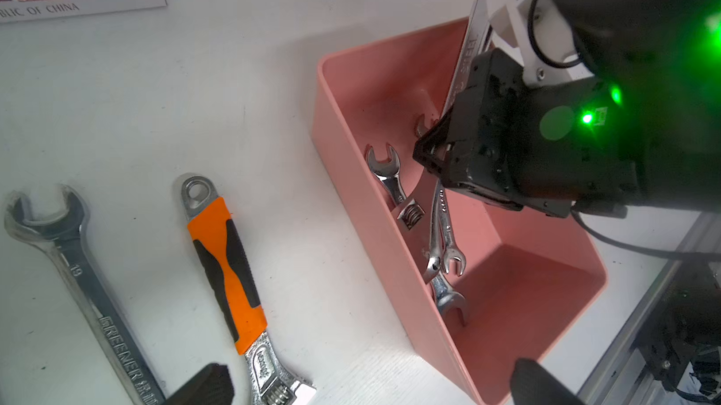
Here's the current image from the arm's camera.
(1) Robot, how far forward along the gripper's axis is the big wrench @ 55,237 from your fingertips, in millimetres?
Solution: Approximately 94 millimetres.
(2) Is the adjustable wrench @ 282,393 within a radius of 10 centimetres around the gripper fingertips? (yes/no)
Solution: No.
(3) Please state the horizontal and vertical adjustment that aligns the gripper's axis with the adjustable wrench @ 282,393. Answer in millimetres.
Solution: Left by 63 millimetres / down by 112 millimetres.
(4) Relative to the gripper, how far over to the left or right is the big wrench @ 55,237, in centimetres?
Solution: Left by 19.7 centimetres.
